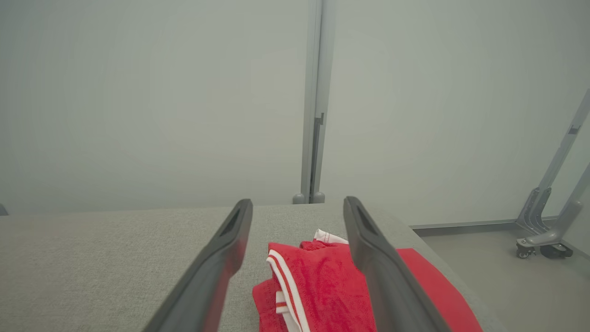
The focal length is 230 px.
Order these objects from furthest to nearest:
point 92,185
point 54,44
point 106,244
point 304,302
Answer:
point 92,185 > point 54,44 > point 106,244 > point 304,302

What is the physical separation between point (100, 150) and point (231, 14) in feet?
1.641

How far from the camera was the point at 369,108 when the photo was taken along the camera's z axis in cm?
64.5

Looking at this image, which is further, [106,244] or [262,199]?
[262,199]

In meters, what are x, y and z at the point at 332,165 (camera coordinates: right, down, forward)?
(0.118, 0.002, 0.702)

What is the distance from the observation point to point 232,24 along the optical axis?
0.533 m

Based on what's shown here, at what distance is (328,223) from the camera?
38.2cm

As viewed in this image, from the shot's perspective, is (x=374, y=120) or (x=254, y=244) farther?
(x=374, y=120)

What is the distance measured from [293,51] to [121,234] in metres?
0.523

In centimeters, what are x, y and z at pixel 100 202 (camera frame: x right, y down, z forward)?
(-57.9, 11.4, 66.5)

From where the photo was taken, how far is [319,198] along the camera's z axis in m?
0.738

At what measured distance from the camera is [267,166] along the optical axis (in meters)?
0.680

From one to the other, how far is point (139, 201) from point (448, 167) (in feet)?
3.203

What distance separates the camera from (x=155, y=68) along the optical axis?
1.788 ft

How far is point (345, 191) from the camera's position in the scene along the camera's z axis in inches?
29.23

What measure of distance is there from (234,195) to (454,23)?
30.27 inches

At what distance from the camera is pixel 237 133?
63.3cm

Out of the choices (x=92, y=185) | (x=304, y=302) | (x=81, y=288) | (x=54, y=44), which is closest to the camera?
(x=304, y=302)

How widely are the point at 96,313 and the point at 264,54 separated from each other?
564mm

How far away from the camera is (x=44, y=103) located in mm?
534

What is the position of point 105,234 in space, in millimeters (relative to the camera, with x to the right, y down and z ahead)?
(-286, 107, 336)

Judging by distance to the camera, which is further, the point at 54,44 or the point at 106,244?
the point at 54,44

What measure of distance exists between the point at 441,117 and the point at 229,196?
0.680m
